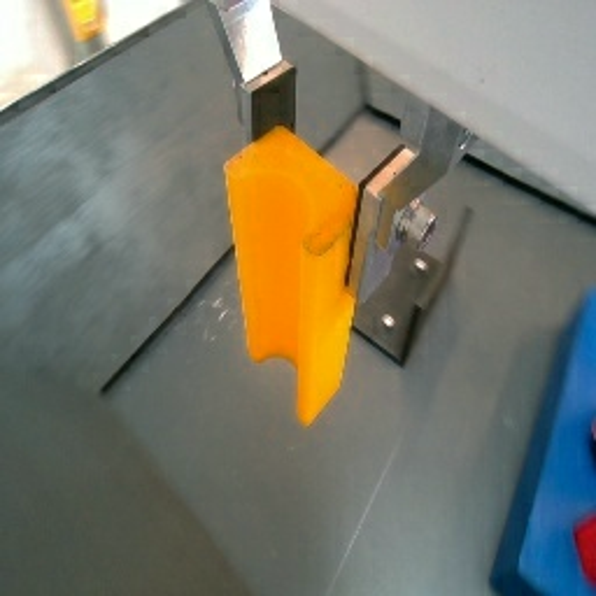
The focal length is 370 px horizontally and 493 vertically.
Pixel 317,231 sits 0.119 m from the camera.
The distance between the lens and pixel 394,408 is 0.349 m.
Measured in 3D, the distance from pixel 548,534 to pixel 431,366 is 0.144 m.
